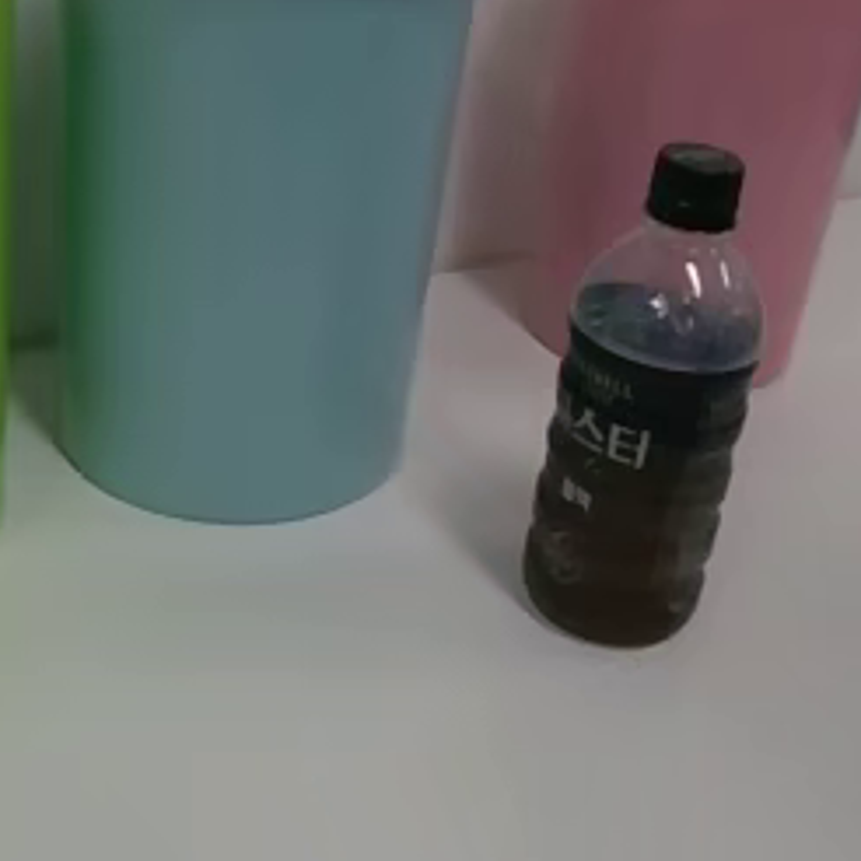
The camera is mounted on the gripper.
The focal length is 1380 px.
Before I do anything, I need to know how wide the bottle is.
Probably around 6.0 centimetres.
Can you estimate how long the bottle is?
Approximately 17.4 centimetres.
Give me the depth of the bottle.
The camera is 43.1 centimetres from the bottle.
